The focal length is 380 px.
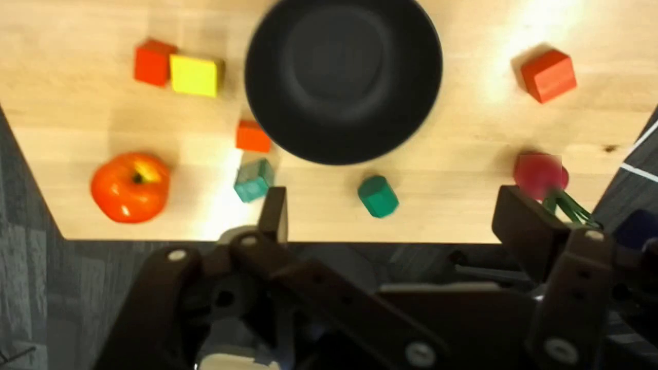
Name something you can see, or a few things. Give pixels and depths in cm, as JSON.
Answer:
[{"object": "big black bowl", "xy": [342, 57], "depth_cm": 37.1}, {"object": "orange block", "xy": [253, 137], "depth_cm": 40.2}, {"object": "green block", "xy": [378, 197], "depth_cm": 43.5}]

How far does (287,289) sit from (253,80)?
0.271m

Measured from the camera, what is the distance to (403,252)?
5.675 ft

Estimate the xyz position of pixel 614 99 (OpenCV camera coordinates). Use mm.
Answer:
(315, -97, 419)

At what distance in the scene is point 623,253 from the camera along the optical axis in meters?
0.116

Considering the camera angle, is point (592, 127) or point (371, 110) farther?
point (592, 127)

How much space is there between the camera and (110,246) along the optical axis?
166.5 centimetres

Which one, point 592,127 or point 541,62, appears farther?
point 592,127

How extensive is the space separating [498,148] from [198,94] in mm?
340

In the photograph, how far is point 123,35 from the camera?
355mm

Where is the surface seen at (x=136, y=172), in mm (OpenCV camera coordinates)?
(-200, -15, 390)

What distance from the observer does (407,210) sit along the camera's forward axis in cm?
49.7

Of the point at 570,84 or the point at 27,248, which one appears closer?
the point at 570,84

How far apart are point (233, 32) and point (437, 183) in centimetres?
29.1

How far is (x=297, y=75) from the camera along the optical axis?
37.9cm

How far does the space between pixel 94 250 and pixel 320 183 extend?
1.618m

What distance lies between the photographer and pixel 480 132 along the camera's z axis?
434 millimetres

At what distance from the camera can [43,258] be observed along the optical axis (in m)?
1.702
